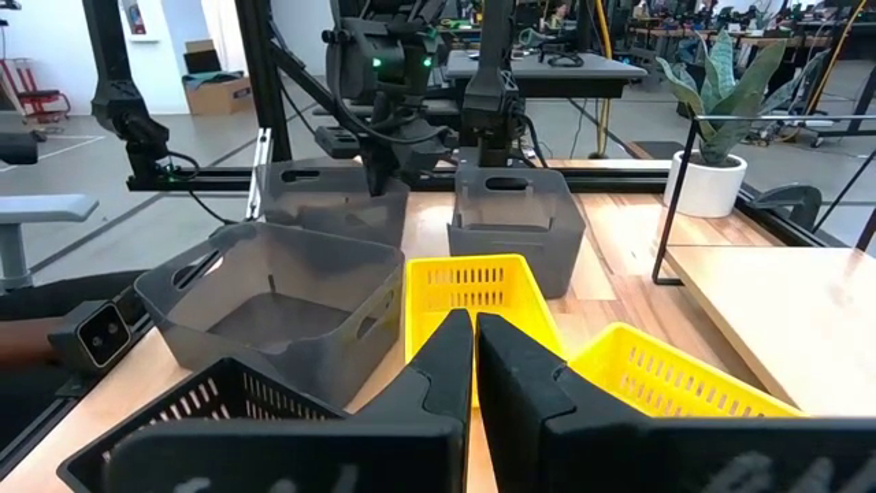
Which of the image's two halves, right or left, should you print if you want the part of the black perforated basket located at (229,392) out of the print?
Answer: right
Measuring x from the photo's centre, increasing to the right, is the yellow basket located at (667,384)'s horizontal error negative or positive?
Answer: positive
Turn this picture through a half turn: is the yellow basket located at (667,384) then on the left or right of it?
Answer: left
